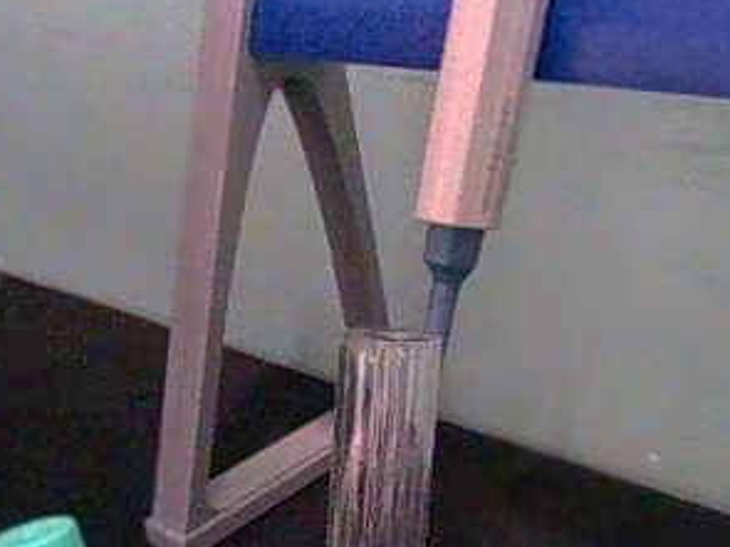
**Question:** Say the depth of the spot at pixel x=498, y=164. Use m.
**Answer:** 0.29 m.

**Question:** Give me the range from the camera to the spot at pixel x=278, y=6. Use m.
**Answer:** 0.37 m.

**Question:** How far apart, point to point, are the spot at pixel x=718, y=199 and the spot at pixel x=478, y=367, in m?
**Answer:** 0.15 m.

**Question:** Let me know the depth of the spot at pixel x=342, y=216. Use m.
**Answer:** 0.45 m.

